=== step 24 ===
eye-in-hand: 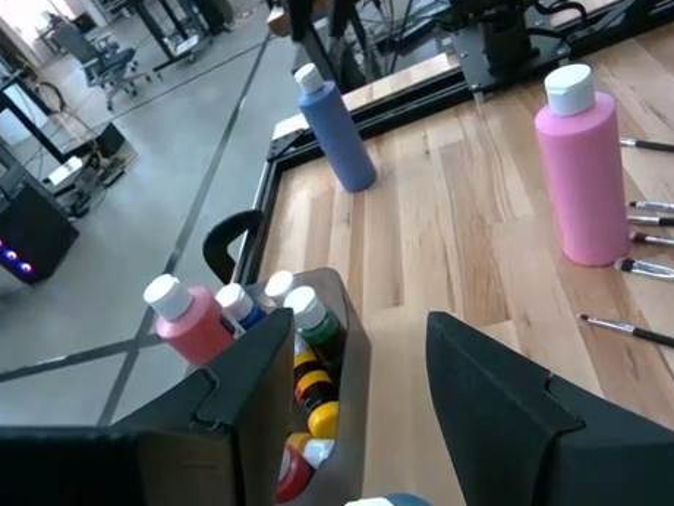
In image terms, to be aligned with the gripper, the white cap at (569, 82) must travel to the left.
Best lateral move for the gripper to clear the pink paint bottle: left.
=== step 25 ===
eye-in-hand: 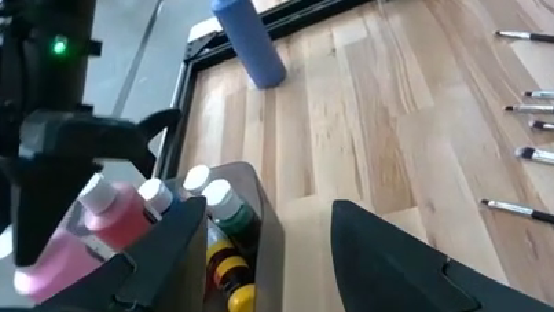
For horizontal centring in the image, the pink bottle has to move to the right.
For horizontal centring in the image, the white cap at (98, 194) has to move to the right.
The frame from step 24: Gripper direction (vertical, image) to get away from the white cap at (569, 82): down.
